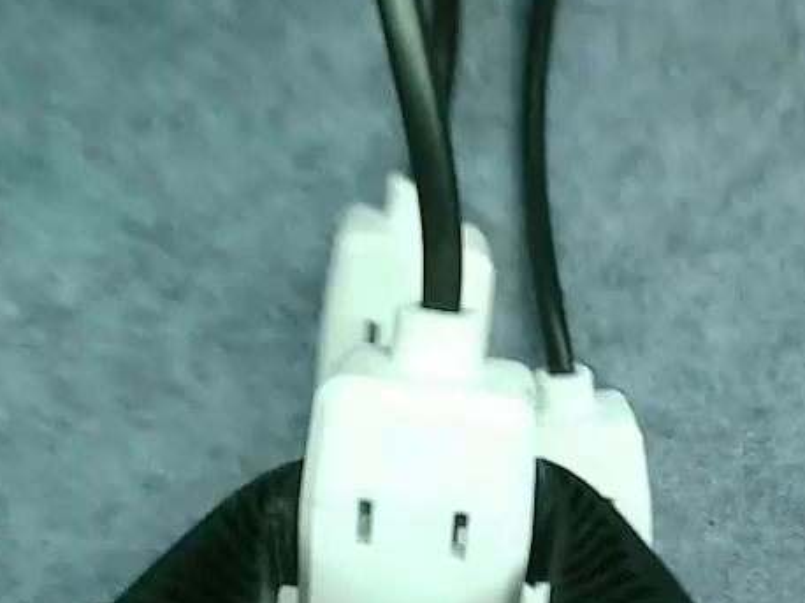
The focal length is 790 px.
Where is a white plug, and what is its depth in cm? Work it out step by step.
Pixel: (419, 457)
Endpoints: (301, 503), (529, 524)
Size in pixels = √((529 - 301)² + (524 - 503)²) = 229 px
True size ≈ 3.0 cm
Depth = focal length · true size / size in pixels = 790 · 3.0 / 229 = 10.3 cm
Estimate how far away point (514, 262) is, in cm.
15.4
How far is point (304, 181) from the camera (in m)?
0.147
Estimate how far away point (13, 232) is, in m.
0.153
